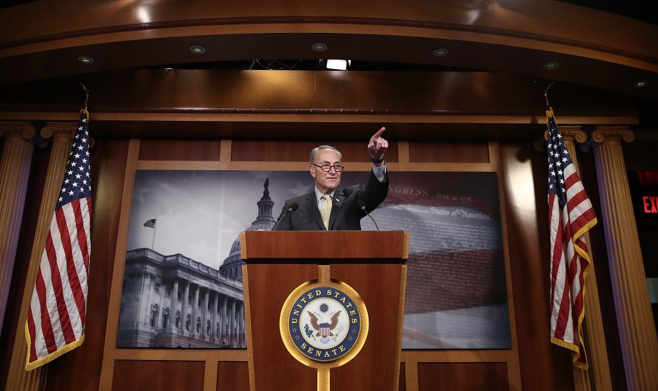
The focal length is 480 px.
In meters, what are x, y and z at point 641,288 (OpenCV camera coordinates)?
(2.62, 0.78, 4.05)

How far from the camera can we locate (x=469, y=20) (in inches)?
143

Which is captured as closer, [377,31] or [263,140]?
[377,31]

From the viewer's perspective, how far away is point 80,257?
397 cm

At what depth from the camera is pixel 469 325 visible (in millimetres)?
4207

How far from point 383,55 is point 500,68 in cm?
100

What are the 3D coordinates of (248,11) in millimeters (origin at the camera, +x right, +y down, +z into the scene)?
(-592, -1354, 3566)

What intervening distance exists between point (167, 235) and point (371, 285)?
9.85 ft

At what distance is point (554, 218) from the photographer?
410cm

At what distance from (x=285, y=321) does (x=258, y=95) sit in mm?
2991

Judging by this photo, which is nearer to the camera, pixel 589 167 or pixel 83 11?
pixel 83 11

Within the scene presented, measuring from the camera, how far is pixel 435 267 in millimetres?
4355

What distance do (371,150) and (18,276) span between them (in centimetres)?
366

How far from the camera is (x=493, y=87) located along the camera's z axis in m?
4.53

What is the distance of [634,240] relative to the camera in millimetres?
4180

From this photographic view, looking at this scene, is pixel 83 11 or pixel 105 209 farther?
pixel 105 209

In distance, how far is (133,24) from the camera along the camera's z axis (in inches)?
142

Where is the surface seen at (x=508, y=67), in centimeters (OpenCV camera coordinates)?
(149, -106, 400)

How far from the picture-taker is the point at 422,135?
4.67 meters

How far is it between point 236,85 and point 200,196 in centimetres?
109

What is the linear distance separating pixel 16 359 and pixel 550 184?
464 cm
